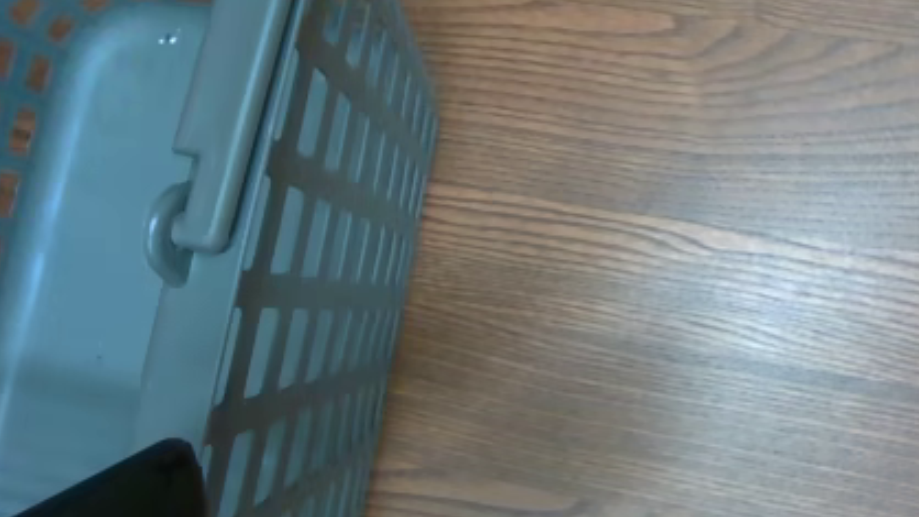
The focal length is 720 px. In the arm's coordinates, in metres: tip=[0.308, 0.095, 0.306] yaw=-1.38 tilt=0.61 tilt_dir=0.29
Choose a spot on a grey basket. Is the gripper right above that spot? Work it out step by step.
Grey basket: at (150, 115)
Spot straight below the gripper: (604, 372)
Offset right in the image ≈ -0.282 m
Offset up in the image ≈ 0.154 m
Image right, in the arm's axes = (cos(yaw), sin(yaw)) = (cos(-1.38), sin(-1.38)) = (0.190, -0.982)
Image up, in the arm's axes = (-sin(yaw), cos(yaw)) = (0.982, 0.190)
Move = offset right * image right + offset up * image up = -0.282 * (0.190, -0.982) + 0.154 * (0.982, 0.190) = (0.098, 0.306) m
Target = tip + move = (0.308, 0.095) + (0.098, 0.306) = (0.406, 0.401) m
Length of the move = sqrt(0.098^2 + 0.306^2) = 0.321 m
Lined up (within 0.02 m)? 0.321 >= 0.02, so no
